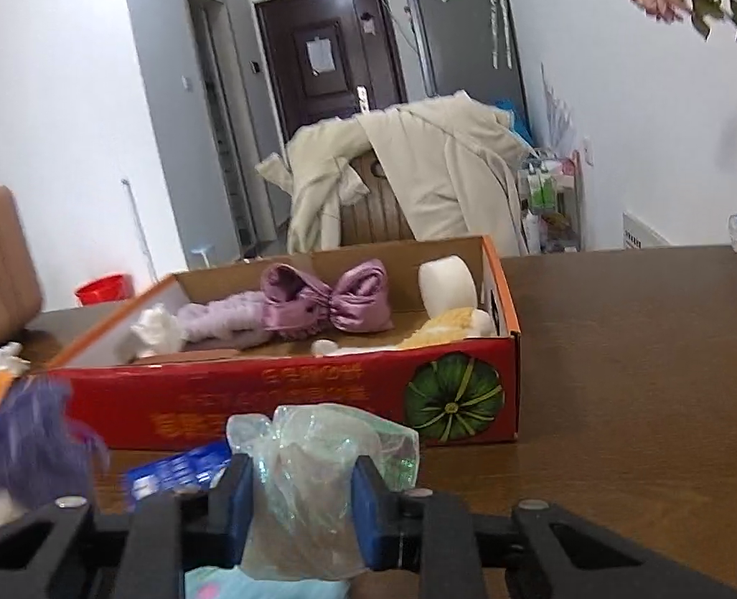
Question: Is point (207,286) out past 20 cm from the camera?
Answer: Yes

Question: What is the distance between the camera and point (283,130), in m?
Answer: The z-distance from the camera to point (283,130) is 4.563 m.

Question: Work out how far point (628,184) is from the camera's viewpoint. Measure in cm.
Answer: The range from the camera to point (628,184) is 129.1 cm.

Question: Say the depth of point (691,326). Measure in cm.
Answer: The distance from the camera to point (691,326) is 39.2 cm.

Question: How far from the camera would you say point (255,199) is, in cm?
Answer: The camera is separated from point (255,199) by 405.2 cm.

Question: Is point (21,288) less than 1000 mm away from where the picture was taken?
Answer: Yes

